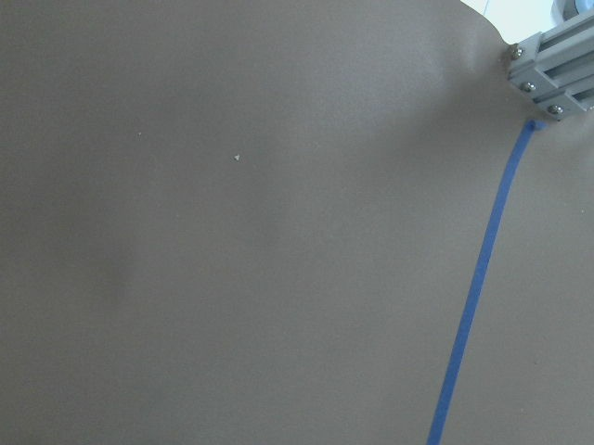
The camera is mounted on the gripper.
Prompt: The spot at pixel (243, 79) closer than 510 mm to the lens?
(A) No (B) Yes
Response: (B) Yes

Prompt: Give the depth of the spot at pixel (203, 276) relative to the camera.
(A) 408 mm (B) 129 mm (C) 728 mm (D) 229 mm
Response: (D) 229 mm

Prompt: Find the distance between the spot at pixel (3, 48) and the camera.
(A) 94 mm (B) 44 mm (C) 200 mm
Response: (C) 200 mm

Prompt: Which has the lower depth value, the spot at pixel (37, 315) or the spot at pixel (366, 99)?
(A) the spot at pixel (37, 315) (B) the spot at pixel (366, 99)
Response: (A) the spot at pixel (37, 315)

Prompt: Give the 3D distance separating the spot at pixel (37, 315) and the spot at pixel (203, 276).
(A) 19 mm (B) 78 mm (C) 9 mm (D) 38 mm
Response: (B) 78 mm

Prompt: Give me the depth of the spot at pixel (280, 348).
(A) 425 mm (B) 138 mm (C) 243 mm
Response: (C) 243 mm

Prompt: How much is the distance from the spot at pixel (280, 348) to the spot at pixel (366, 99)?
(A) 163 mm (B) 369 mm (C) 108 mm (D) 245 mm
Response: (A) 163 mm

